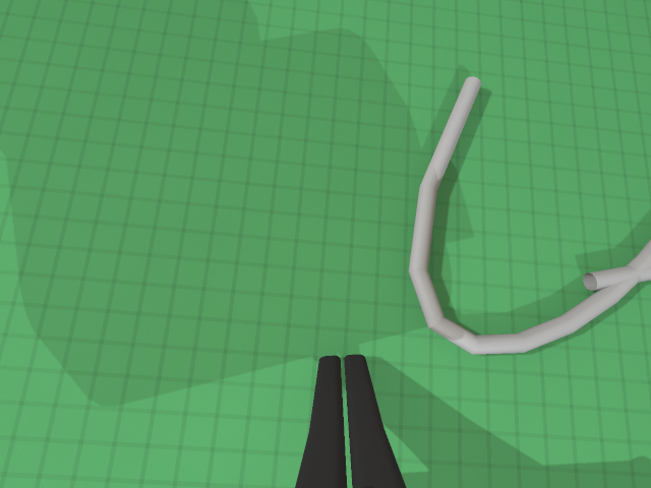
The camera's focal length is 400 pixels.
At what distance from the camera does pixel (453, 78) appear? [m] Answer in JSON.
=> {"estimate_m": 0.155}
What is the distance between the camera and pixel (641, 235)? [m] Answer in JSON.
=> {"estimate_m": 0.146}
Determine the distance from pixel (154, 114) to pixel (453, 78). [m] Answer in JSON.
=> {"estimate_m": 0.111}
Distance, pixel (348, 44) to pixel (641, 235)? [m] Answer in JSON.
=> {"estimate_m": 0.129}
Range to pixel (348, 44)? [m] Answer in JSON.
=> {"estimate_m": 0.154}
